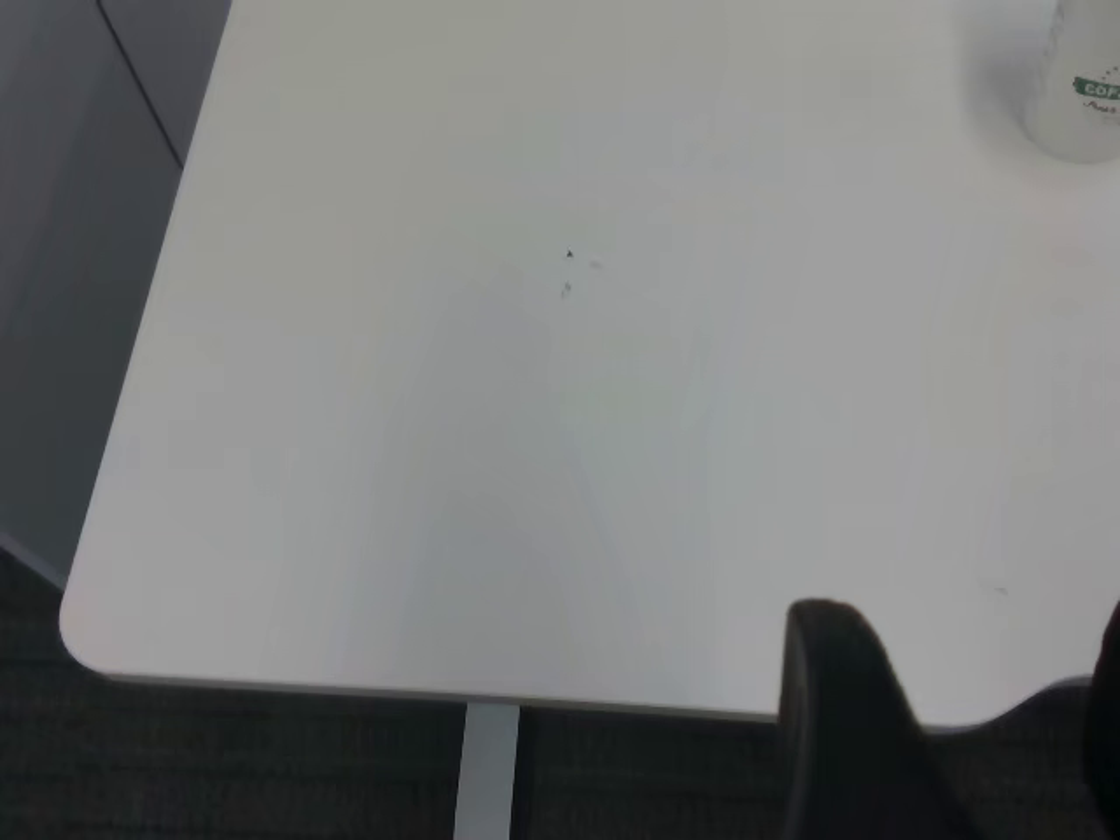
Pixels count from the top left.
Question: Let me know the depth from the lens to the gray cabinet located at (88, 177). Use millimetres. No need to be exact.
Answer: around 991 millimeters

